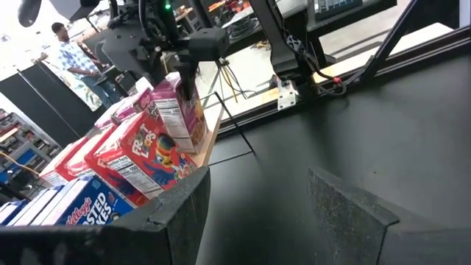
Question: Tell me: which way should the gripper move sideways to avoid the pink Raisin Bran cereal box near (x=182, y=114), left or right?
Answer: right

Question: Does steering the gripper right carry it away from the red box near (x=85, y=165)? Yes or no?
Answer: yes

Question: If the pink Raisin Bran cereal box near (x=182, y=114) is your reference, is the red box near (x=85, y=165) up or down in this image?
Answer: down

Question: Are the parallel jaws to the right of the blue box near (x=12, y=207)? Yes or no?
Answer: yes

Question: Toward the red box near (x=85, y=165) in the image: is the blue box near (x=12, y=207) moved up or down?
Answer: up

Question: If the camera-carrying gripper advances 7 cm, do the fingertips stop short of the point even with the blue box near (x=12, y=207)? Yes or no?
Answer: yes

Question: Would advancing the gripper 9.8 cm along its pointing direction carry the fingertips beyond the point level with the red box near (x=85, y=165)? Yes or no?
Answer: no

